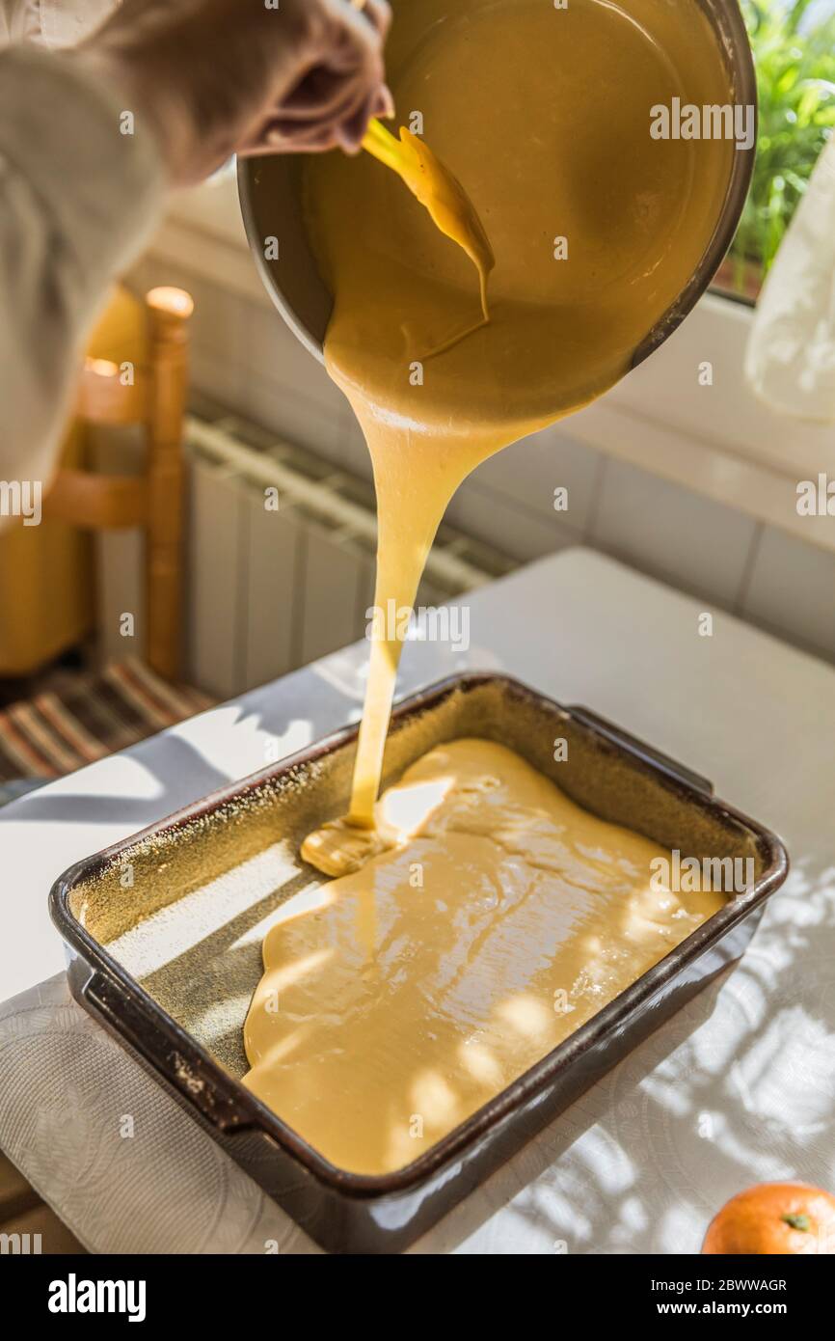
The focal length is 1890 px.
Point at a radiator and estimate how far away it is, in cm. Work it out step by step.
Pixel: (272, 560)
Endpoints: (99, 567), (509, 560)
Size in the image = √((509 − 99)² + (567 − 560)²) = 410 px
Real size ≈ 47.5 cm
Distance from the camera = focal length × real size / size in the image = 1890 × 47.5 / 410 = 219.0 cm
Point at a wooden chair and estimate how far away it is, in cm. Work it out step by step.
Pixel: (162, 468)
Endpoints: (147, 294), (160, 674)
Size in the image = √((160 − 147)² + (674 − 294)²) = 380 px
Real size ≈ 40.8 cm
Distance from the camera = focal length × real size / size in the image = 1890 × 40.8 / 380 = 202.9 cm
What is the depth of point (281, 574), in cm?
217.5
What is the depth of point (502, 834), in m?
1.388
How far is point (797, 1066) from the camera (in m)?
1.255
